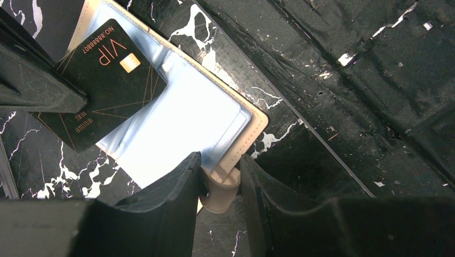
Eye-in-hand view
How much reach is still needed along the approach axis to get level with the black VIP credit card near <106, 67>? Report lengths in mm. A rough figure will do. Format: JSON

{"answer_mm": 44}

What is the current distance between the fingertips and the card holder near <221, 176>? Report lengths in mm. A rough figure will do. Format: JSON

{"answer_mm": 14}

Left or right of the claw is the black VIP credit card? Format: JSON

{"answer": "left"}

